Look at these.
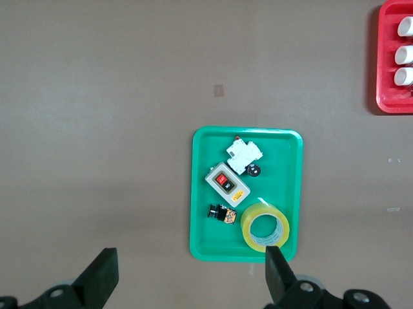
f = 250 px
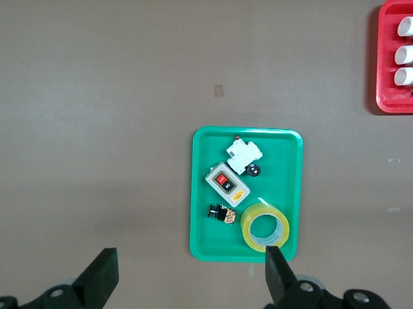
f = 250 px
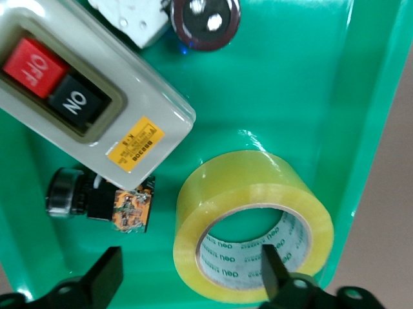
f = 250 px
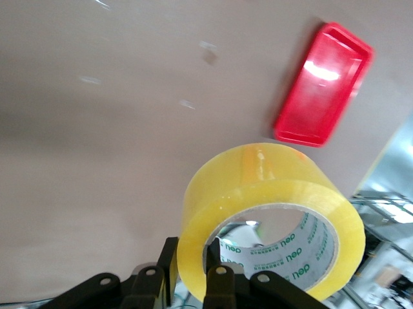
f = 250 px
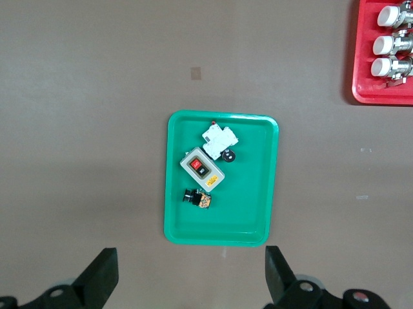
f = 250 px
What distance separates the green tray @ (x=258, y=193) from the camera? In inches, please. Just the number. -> 25
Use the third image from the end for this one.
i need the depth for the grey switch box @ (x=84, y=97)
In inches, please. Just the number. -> 4
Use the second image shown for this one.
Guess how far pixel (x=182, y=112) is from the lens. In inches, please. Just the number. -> 24
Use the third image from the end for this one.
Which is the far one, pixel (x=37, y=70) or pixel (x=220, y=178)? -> pixel (x=220, y=178)
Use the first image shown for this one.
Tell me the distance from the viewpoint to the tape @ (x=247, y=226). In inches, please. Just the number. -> 23
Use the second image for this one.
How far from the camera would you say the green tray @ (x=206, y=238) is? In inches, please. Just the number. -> 25
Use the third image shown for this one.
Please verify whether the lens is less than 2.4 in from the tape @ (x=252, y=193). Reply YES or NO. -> NO
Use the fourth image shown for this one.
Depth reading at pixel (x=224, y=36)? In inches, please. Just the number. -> 21
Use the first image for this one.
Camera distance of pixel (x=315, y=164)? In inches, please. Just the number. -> 25
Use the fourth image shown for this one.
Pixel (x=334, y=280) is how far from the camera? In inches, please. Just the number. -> 6
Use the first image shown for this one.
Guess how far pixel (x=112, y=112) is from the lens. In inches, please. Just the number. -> 24
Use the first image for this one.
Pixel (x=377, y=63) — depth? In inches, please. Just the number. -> 23
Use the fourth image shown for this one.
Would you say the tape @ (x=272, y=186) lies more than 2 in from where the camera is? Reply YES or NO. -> YES
